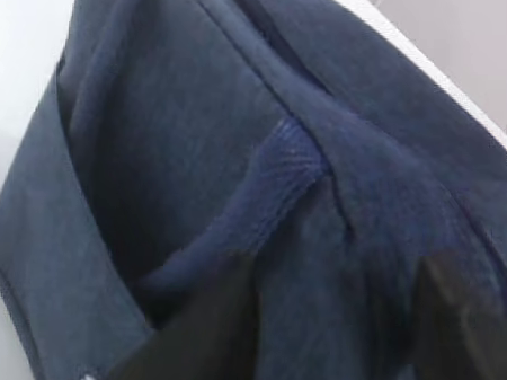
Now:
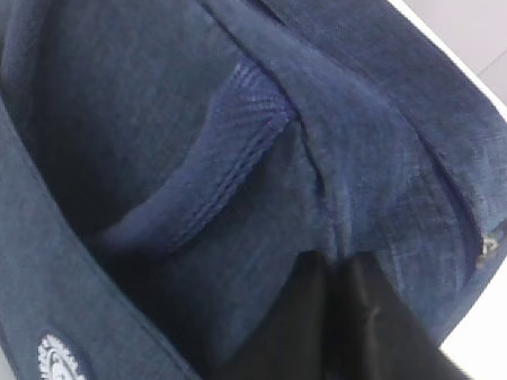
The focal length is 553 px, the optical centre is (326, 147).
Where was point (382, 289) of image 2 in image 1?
on the gripper
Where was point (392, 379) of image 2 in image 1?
on the gripper
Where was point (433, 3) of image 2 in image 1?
[457, 59]
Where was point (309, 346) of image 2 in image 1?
on the gripper
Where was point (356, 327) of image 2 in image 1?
on the gripper
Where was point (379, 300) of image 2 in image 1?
on the gripper
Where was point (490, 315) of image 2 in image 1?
out of view
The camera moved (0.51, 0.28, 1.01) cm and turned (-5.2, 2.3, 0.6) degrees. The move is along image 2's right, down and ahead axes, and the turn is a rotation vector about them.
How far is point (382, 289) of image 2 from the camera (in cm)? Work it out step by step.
Match in image 1: it moves with the camera, so can't triangulate
Depth ~ 9.9 cm
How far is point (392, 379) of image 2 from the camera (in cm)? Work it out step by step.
Match in image 1: it moves with the camera, so can't triangulate
Depth ~ 7.3 cm
